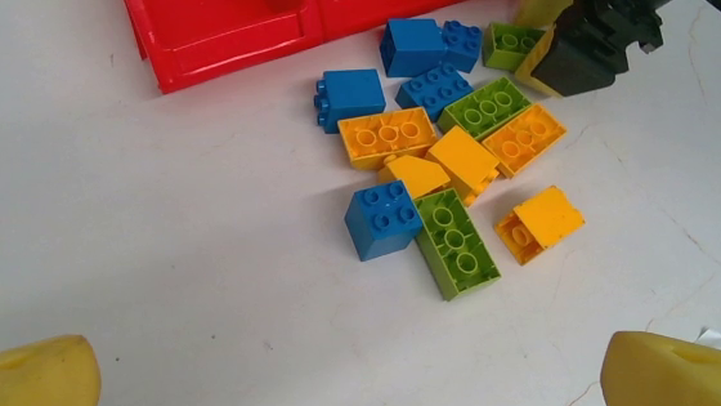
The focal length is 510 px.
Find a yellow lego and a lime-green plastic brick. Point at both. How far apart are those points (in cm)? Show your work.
Yellow lego: pixel (547, 218), depth ≈ 31.7 cm
Lime-green plastic brick: pixel (458, 259), depth ≈ 30.6 cm
Difference in the image plane ≈ 6.3 cm
Depth difference = 31.7 - 30.6 = 1.1 cm
Total distance = √(difference in the image plane² + depth difference²) = √(6.3² + 1.1²) = 6.4 cm
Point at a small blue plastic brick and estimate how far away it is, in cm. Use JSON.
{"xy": [384, 223], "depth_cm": 28.9}
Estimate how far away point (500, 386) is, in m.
0.291
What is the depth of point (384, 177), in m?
0.327
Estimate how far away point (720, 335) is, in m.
0.327
